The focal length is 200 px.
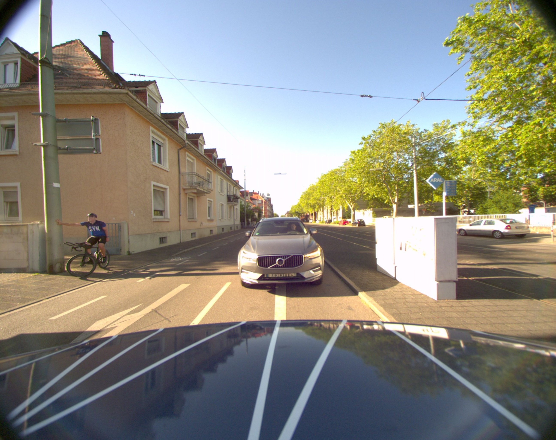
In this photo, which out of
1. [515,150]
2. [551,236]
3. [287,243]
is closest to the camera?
[287,243]

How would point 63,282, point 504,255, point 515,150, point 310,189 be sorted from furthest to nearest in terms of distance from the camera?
1. point 310,189
2. point 515,150
3. point 504,255
4. point 63,282

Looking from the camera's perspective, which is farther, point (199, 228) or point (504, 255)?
point (199, 228)

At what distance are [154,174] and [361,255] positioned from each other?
38.8 feet

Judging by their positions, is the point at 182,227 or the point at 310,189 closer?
the point at 182,227

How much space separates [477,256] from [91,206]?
1665 centimetres

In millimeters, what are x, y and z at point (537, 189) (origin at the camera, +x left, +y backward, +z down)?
(-48847, -36951, -6171)

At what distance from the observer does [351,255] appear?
26.7 ft

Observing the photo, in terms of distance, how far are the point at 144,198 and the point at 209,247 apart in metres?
4.63

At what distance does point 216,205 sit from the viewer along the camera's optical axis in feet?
73.1

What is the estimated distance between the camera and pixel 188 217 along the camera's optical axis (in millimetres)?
15816

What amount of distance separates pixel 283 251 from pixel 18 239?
26.2 ft

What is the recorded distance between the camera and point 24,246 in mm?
5771

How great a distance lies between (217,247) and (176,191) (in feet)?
16.6

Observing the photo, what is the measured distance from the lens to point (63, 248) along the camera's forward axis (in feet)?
17.9

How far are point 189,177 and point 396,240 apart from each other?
52.7 ft

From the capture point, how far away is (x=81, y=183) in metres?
9.20

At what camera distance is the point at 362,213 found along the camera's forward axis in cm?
4923

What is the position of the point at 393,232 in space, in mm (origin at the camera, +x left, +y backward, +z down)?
(-2569, -4370, 225)

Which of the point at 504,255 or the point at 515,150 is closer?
the point at 504,255

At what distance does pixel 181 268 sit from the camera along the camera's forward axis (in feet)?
24.2

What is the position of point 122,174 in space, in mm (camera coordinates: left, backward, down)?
(7350, -9182, -2212)

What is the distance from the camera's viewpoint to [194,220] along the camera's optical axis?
16.1 metres
